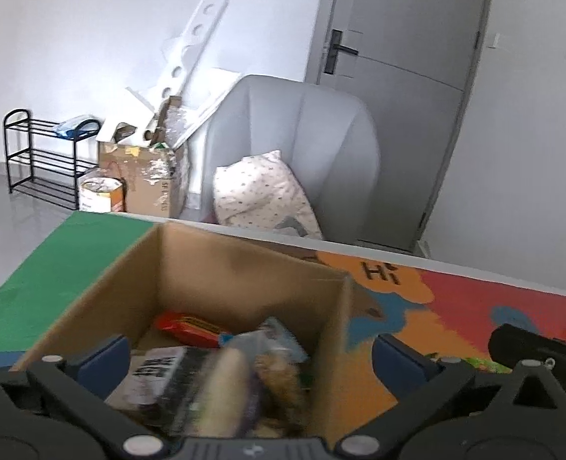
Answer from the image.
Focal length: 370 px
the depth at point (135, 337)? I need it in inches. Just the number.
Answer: 10.9
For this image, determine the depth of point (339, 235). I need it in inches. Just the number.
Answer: 40.2
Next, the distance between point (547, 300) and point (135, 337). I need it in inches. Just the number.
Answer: 25.7
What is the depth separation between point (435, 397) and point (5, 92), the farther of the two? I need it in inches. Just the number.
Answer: 66.0
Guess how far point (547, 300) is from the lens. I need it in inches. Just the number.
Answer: 21.0
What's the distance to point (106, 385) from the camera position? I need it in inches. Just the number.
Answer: 4.2
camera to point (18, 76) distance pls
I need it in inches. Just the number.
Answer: 67.5
